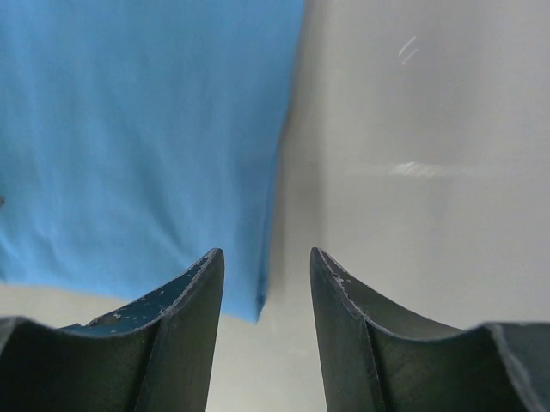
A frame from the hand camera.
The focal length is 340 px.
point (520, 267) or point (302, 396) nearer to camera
Looking at point (520, 267) and point (302, 396), the camera sits closer to point (520, 267).
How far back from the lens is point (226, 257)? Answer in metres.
Point (226, 257) is at a depth of 0.190 metres.
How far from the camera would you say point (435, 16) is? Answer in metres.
The depth of point (435, 16) is 0.154 metres.
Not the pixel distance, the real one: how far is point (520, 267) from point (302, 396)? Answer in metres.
The straight-line distance between point (520, 267) and point (302, 396) is 0.153 metres.
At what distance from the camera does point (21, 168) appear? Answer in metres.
From the viewpoint of this photo, point (21, 168) is 0.194 metres away.
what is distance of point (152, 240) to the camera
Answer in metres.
In this image, the depth of point (152, 240) is roughly 0.197 metres.
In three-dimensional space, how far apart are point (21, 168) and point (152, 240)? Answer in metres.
The actual distance between point (21, 168) and point (152, 240) is close to 0.087 metres.
